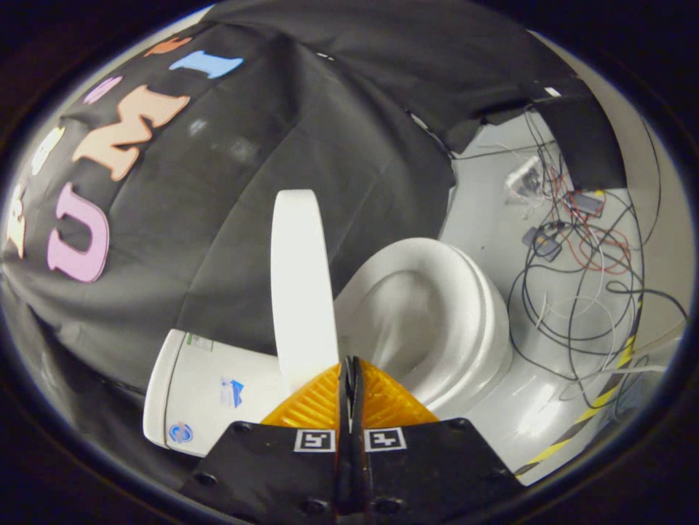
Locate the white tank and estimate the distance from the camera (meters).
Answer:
[202, 394], 0.304 meters

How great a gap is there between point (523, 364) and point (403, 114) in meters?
1.052

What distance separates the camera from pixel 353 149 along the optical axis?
0.719 m

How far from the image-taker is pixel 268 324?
2.214 feet

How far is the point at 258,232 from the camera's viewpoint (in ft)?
2.068

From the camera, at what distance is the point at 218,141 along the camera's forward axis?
51.9 cm

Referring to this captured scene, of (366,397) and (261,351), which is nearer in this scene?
(366,397)

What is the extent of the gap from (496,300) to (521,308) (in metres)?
0.359

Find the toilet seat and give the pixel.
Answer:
(463, 313)

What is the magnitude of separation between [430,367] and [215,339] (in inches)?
24.87

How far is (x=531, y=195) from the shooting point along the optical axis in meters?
0.568

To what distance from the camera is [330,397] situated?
9.5 centimetres

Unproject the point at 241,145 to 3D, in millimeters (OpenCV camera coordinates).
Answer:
(-311, -389, 559)

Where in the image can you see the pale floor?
[536,415]

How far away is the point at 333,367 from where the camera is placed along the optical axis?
124 millimetres

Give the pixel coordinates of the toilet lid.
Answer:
(301,284)

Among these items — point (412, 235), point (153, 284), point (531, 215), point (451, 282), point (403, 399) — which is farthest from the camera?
point (412, 235)

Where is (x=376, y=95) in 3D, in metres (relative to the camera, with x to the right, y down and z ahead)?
(0.103, -0.766, 0.717)

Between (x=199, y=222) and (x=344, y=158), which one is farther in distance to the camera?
(x=344, y=158)

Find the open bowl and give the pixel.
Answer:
(412, 313)

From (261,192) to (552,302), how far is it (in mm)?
833

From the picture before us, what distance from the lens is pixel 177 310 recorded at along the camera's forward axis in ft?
1.786
